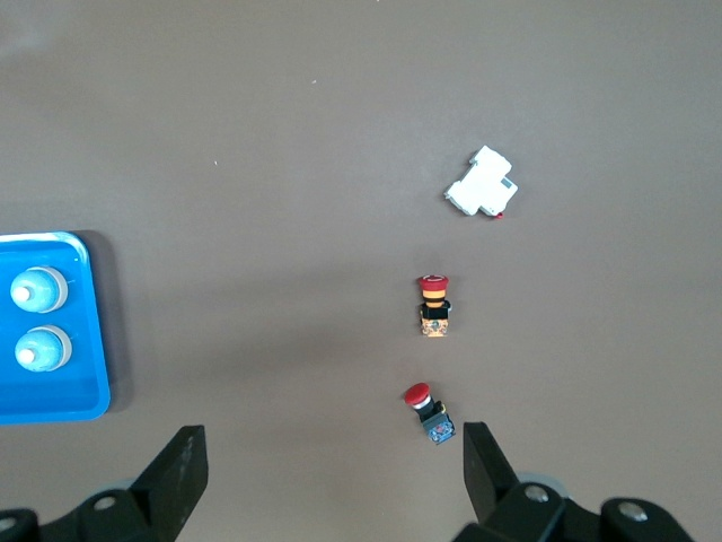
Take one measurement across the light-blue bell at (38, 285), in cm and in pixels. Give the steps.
True size ≈ 6.1 cm
Edges: (38, 267), (38, 312)
Size in the image = 312 - 267 = 45 px
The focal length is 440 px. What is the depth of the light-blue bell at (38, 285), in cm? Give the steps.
Depth = focal length × true size / size in the image = 440 × 6.1 / 45 = 59.6 cm
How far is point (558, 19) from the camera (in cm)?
53.2
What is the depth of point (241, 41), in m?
0.55
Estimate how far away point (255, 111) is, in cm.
56.6
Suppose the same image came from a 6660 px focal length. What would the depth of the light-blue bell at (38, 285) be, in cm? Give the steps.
Depth = focal length × true size / size in the image = 6660 × 6.1 / 45 = 902.8 cm
